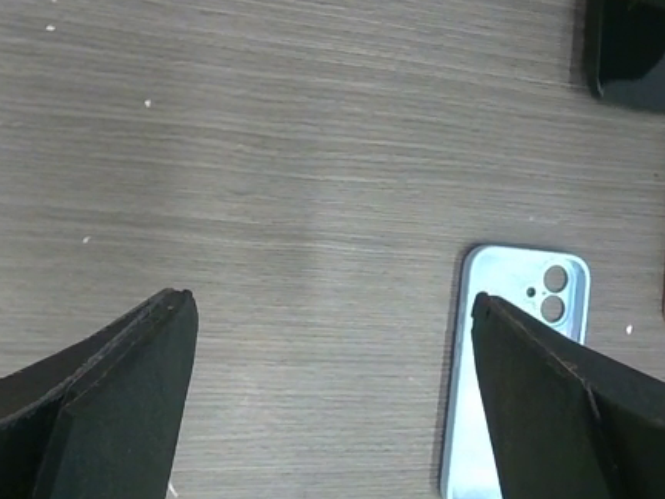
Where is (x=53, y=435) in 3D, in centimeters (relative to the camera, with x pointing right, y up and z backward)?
(-3.5, -2.4, -7.8)

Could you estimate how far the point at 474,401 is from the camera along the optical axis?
0.342 meters

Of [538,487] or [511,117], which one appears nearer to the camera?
[538,487]

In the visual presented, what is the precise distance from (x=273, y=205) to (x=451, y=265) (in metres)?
0.105

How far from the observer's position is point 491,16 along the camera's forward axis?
335mm

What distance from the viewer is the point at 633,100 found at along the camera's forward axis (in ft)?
1.132

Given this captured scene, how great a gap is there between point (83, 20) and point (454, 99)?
0.195 m

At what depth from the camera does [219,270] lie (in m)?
0.309

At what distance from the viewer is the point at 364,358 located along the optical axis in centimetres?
32.8

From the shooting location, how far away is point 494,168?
340 millimetres

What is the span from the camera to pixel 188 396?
0.309 metres

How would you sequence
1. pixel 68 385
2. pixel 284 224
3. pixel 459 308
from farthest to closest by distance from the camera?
pixel 459 308, pixel 284 224, pixel 68 385

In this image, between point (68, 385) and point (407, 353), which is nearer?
point (68, 385)

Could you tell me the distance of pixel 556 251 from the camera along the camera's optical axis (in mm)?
351

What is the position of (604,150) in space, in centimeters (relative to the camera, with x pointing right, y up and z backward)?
(16.3, 5.9, -35.5)

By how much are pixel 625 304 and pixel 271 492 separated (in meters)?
0.235

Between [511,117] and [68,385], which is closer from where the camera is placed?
[68,385]

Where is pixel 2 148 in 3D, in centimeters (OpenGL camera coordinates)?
(-15.5, 4.8, -28.5)

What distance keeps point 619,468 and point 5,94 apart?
30.0 centimetres

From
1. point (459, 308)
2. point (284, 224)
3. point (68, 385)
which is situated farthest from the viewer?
point (459, 308)

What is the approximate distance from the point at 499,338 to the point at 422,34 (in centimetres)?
24.3

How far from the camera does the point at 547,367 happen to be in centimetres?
9.7

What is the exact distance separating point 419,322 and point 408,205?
0.212 ft
